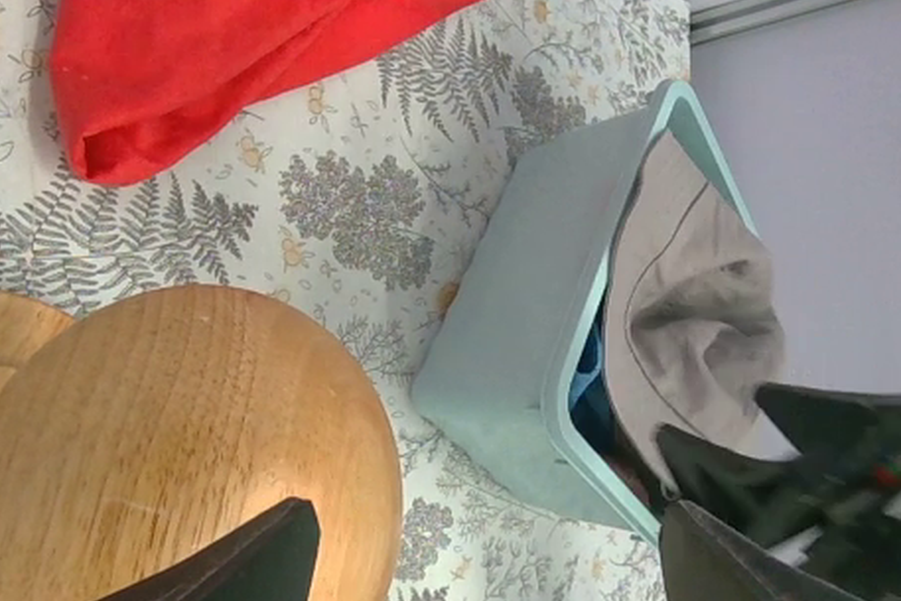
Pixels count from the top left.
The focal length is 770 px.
Scanning the gripper right-to-left across the camera view, does it line up with the grey hat @ (693, 335) before or after crossing where it is now?
1) before
2) after
1)

If the gripper shifted slightly left, as seen from its camera, would its distance to the grey hat @ (693, 335) become smaller or larger?
1) larger
2) smaller
1)

